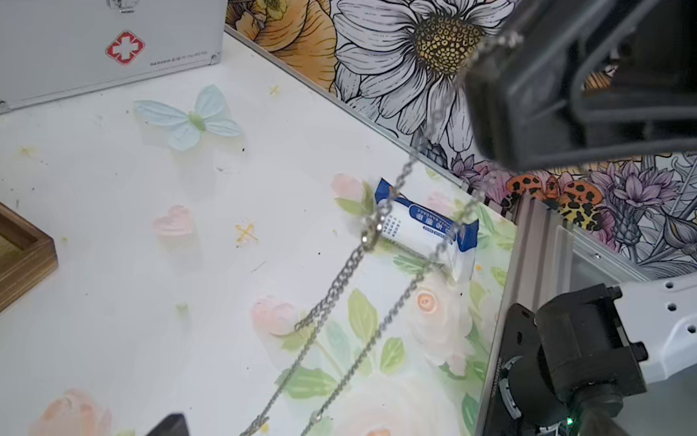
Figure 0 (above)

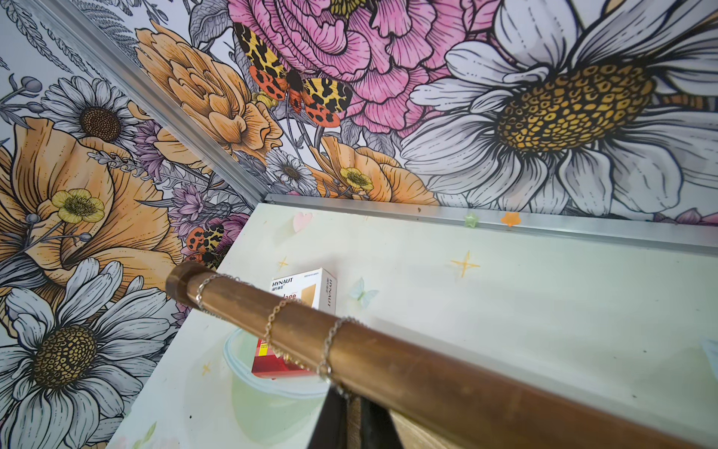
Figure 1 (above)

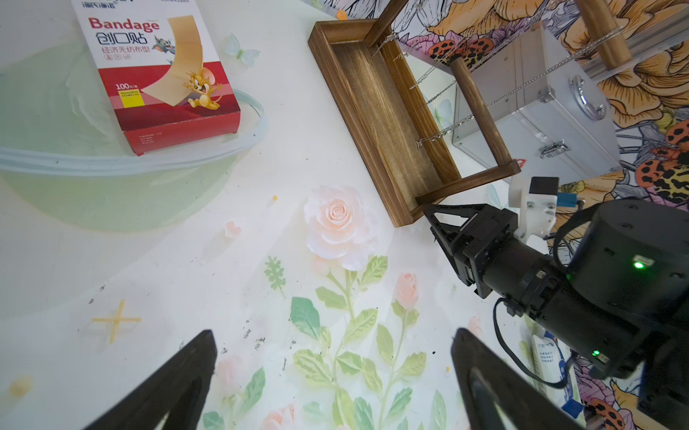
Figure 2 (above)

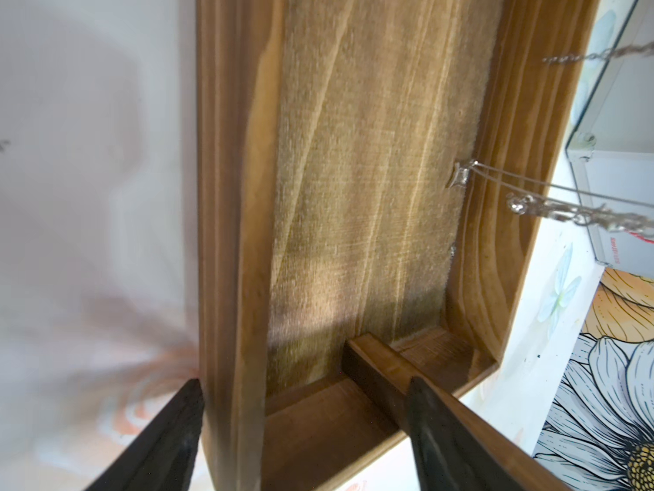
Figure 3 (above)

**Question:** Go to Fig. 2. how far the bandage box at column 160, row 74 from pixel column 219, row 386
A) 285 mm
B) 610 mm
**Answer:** A

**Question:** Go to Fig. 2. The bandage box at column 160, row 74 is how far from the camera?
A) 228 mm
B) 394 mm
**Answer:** A

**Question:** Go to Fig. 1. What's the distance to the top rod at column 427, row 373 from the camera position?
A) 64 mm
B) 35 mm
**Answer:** A

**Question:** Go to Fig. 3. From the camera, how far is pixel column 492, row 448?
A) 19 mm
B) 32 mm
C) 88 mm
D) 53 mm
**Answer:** C

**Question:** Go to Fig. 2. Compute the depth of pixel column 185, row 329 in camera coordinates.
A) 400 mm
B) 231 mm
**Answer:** B

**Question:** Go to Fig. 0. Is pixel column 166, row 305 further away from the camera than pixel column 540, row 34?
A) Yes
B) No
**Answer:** A

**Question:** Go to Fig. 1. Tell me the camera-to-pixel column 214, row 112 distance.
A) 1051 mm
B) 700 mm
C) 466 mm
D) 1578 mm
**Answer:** C

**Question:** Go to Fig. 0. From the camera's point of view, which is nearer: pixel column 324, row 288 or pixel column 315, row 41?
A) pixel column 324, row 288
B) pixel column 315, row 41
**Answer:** A

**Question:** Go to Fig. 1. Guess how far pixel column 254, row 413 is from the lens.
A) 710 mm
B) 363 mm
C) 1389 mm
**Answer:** B

